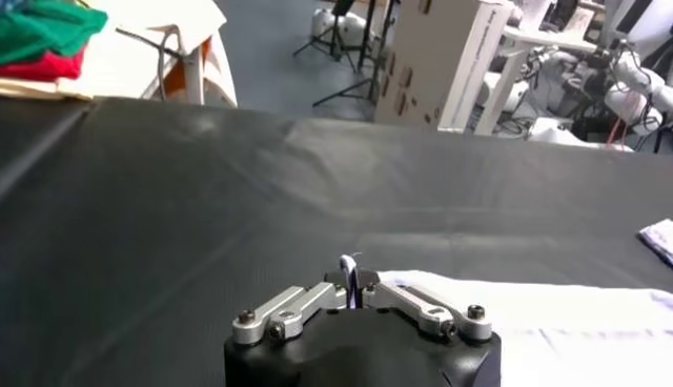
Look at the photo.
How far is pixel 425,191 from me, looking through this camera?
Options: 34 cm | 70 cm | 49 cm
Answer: 34 cm
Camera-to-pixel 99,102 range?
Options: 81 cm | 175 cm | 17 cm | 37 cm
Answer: 37 cm
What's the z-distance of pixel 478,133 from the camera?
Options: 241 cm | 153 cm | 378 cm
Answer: 153 cm
